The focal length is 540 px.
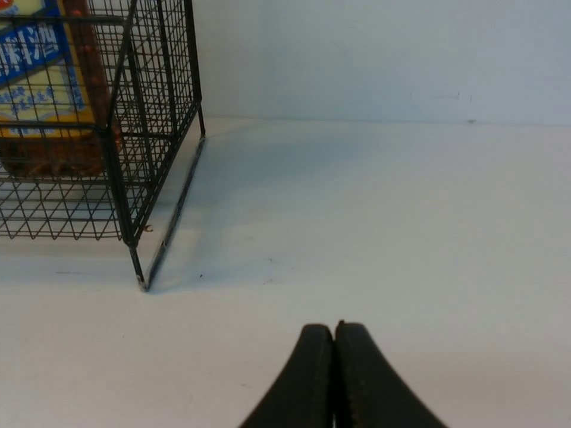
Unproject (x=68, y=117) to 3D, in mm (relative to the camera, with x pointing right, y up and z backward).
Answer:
(-155, 69, -399)

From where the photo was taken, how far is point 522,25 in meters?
0.524

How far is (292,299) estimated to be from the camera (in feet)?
1.206

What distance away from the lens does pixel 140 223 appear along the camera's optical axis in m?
0.383

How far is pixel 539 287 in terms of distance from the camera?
0.373 m

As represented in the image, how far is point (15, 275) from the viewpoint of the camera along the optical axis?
1.289 ft

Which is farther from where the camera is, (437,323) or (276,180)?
(276,180)

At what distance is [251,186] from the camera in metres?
0.486

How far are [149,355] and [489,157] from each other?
0.372m

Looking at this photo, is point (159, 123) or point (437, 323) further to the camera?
point (159, 123)

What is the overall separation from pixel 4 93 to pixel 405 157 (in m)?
0.342

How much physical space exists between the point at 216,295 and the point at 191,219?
0.313ft

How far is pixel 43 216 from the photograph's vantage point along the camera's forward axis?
44.8cm

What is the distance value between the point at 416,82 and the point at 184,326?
36.5 cm

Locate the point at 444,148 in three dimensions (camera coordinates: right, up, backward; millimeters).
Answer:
(160, 66, -540)

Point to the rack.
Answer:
(130,178)

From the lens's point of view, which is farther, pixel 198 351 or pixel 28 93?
pixel 28 93

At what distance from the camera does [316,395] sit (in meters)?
0.084
